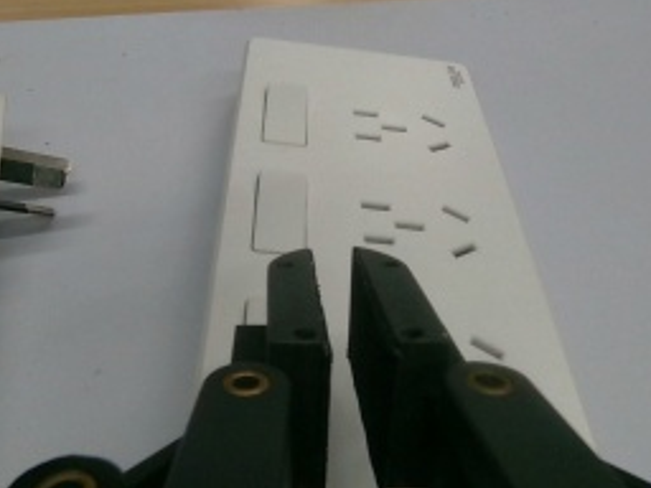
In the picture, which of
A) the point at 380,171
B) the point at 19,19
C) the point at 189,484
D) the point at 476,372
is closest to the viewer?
the point at 189,484

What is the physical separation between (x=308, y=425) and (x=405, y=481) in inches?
0.66

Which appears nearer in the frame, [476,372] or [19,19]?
[476,372]

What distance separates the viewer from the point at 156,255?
0.535 ft

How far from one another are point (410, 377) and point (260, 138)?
0.113 metres

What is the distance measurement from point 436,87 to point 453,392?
157 mm

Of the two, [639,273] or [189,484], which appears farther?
[639,273]

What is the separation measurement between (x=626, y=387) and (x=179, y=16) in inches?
9.23

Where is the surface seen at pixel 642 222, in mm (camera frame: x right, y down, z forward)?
(116, -8, 215)

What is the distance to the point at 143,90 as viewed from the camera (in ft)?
0.710

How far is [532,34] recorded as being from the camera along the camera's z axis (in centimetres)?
30.6

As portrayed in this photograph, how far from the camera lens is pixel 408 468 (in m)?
0.078

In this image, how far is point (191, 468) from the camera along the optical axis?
0.054 meters

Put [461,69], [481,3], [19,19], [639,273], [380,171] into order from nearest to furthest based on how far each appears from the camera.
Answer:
[380,171], [639,273], [461,69], [19,19], [481,3]

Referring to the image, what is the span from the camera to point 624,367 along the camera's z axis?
0.551 ft

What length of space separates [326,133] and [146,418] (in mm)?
101

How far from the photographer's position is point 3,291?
0.145 m

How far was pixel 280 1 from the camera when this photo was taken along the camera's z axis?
326 millimetres

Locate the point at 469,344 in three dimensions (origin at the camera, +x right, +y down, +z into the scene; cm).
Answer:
(3.3, 2.4, 13.2)

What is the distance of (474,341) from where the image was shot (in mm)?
133

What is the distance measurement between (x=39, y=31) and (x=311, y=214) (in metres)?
0.167

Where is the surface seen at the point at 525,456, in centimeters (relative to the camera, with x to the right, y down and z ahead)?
(2.1, 2.2, 5.9)
